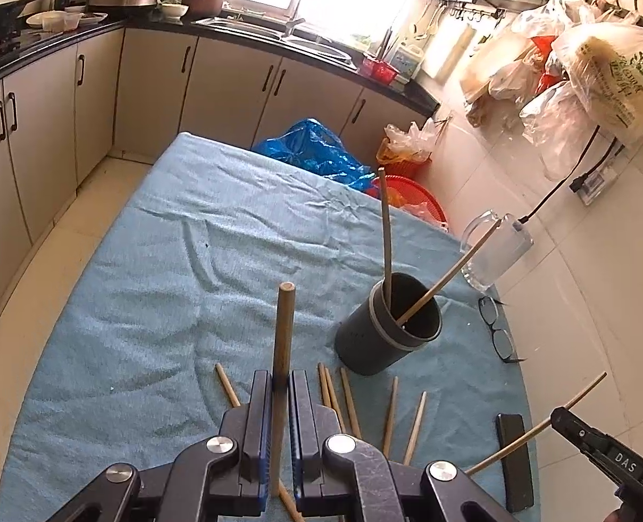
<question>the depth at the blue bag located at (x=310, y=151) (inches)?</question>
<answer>35.9 inches</answer>
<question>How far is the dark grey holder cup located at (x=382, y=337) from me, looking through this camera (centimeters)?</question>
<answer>30.8 centimeters</answer>
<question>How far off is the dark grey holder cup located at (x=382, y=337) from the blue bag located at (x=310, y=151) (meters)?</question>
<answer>0.723 meters</answer>
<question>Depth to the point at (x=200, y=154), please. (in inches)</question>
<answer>19.7 inches</answer>
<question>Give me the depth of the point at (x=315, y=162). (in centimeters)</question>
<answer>89.3 centimeters</answer>
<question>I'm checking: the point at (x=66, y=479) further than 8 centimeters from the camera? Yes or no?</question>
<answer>yes</answer>
